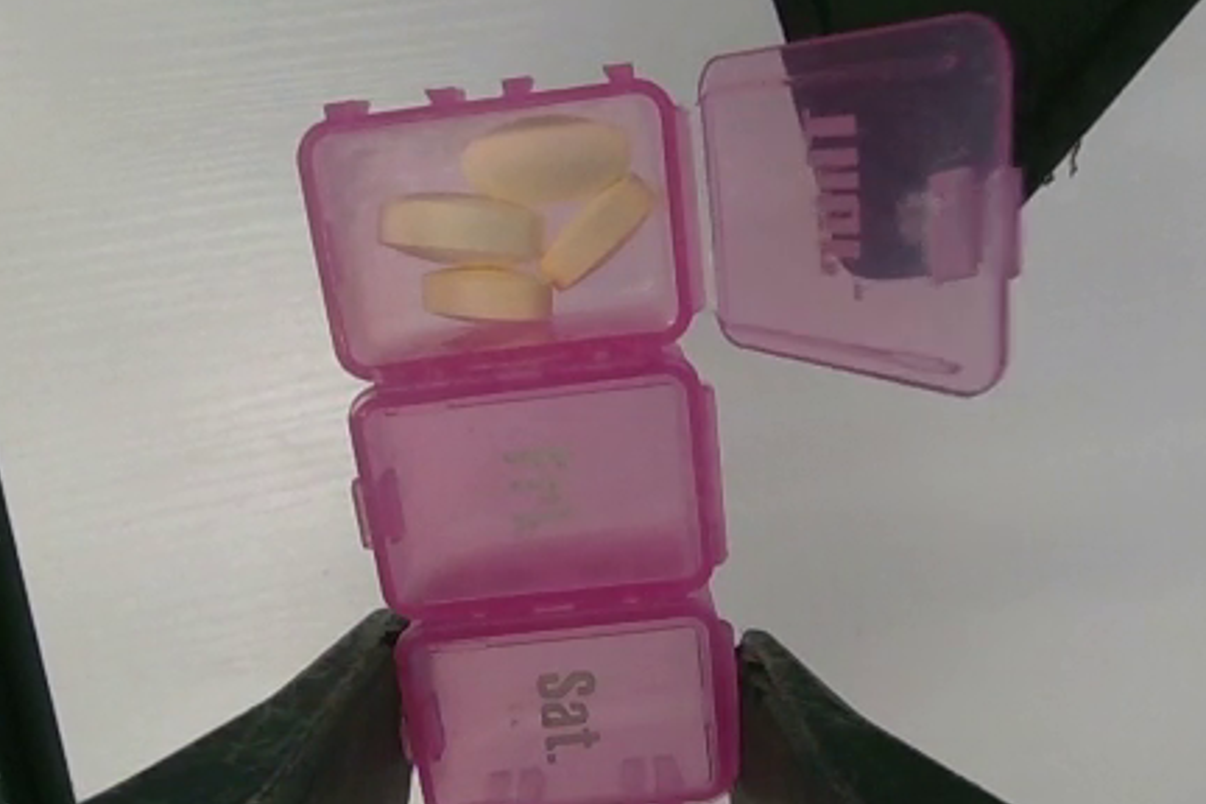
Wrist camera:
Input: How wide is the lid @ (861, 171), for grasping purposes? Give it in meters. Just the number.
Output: 0.029
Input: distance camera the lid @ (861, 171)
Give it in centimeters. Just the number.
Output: 10.0
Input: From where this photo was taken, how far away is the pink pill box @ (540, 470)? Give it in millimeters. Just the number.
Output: 119
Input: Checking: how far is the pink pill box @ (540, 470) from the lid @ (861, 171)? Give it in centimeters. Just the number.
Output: 4.5
